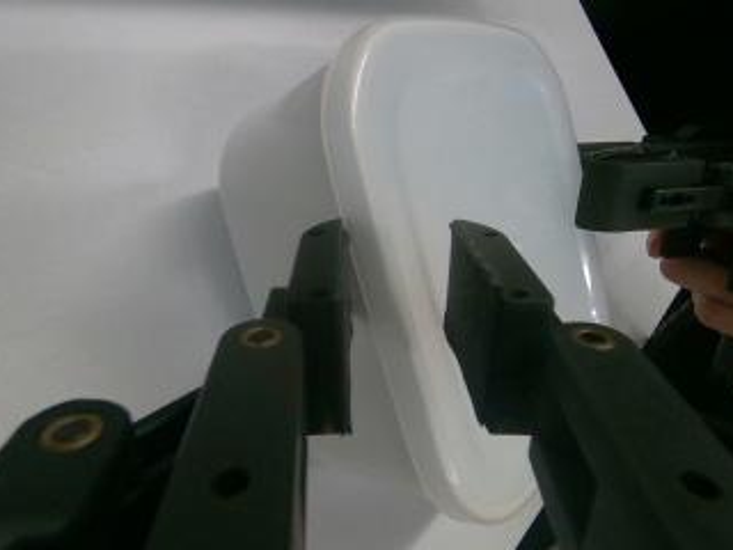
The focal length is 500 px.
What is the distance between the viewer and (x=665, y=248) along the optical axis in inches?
8.41

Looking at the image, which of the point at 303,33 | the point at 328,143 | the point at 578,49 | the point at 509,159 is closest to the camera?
the point at 328,143

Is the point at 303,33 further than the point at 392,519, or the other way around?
the point at 303,33

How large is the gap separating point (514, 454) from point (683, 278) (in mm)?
139

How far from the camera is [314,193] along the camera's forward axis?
0.405 feet

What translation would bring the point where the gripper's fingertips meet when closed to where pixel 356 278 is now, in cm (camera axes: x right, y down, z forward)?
(-0.7, 0.5, 0.6)

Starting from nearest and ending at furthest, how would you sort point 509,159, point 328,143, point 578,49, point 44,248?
point 328,143 < point 44,248 < point 509,159 < point 578,49

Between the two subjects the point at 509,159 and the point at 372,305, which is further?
the point at 509,159

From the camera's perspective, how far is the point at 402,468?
0.125 m

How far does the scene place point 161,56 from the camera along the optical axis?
0.173 meters

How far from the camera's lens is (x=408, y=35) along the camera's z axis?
130 mm

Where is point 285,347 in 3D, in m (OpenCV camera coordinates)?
(-0.012, 0.011, 0.072)

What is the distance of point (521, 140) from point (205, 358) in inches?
4.91

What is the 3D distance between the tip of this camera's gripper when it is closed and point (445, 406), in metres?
0.037

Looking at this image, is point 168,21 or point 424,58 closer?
point 424,58

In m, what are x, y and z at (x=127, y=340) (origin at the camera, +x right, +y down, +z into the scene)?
(-0.066, 0.018, 0.137)

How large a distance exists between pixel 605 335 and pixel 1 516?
0.077 meters

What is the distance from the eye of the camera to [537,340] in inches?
3.07

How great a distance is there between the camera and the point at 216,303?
15.8 cm

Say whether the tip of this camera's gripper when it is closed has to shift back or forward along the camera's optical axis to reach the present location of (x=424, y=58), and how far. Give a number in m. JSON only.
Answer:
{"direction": "forward", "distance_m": 0.027}

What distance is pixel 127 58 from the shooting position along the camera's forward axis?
0.164 metres

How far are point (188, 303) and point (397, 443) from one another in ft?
0.249

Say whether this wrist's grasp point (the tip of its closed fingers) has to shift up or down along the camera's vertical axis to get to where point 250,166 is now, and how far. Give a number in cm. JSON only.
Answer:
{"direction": "up", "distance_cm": 2.7}

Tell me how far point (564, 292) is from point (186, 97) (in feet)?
0.495

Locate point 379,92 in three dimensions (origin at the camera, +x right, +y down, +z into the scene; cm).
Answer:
(0.3, -4.3, 11.7)

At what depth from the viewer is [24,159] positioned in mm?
135

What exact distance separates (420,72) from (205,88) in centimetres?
8.9
